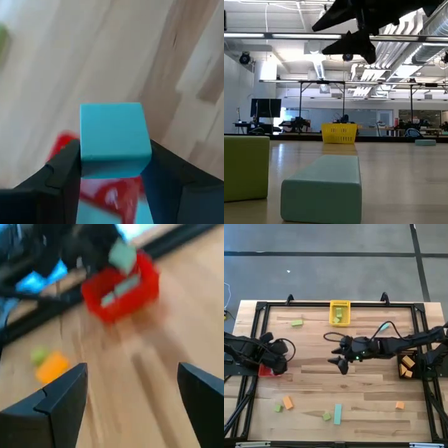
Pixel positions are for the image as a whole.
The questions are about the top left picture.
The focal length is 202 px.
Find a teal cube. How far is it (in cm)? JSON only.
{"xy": [114, 138], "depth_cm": 8.9}
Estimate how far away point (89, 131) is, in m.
0.090
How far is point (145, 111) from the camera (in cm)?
22.9
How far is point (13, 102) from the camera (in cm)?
27.3
